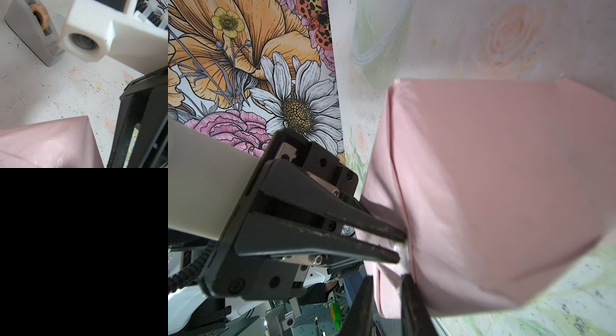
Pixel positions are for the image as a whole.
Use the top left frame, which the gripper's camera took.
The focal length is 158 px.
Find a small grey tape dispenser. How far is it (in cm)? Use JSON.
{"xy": [32, 27], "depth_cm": 27.3}
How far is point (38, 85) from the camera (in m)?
0.276
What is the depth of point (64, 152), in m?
0.099
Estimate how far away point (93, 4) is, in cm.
9.0
